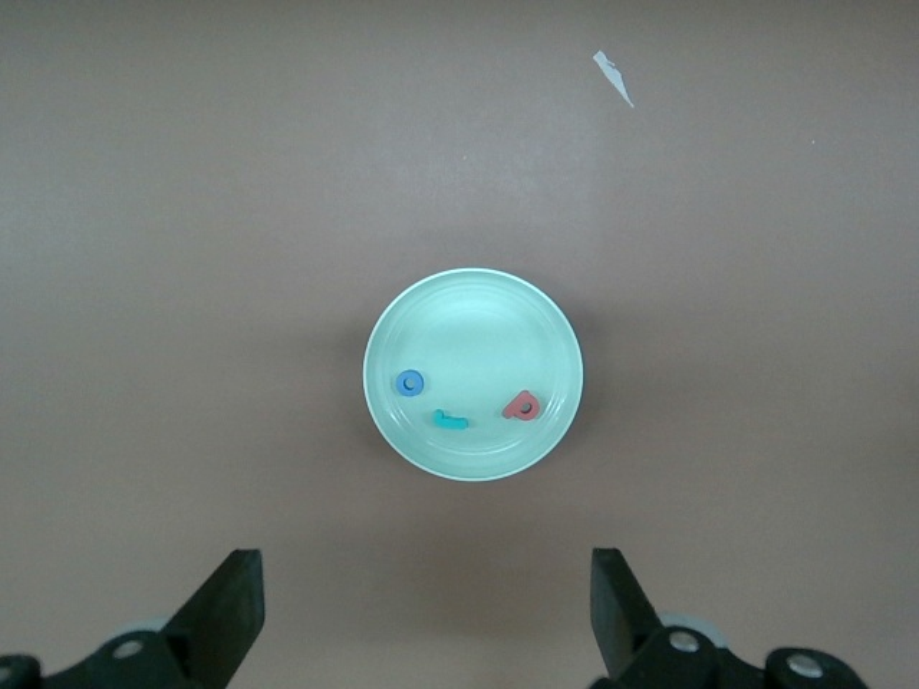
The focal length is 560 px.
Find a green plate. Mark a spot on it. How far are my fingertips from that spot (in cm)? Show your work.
Where the fingertips would meet: at (429, 561), depth ≈ 16.4 cm
Green plate: at (480, 340), depth ≈ 51.6 cm
Forward = object depth - fingertip depth = 51.6 - 16.4 = 35.2 cm
Right of the fingertips ≈ 2.5 cm
Down from the fingertips ≈ -7.1 cm
Distance = sqrt(forward^2 + right^2 + down^2) = sqrt(35.2^2 + 2.5^2 + (-7.1)^2) = 36.0 cm
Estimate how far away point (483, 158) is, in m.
0.488
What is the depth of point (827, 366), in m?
0.517
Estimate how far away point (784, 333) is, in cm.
51.2
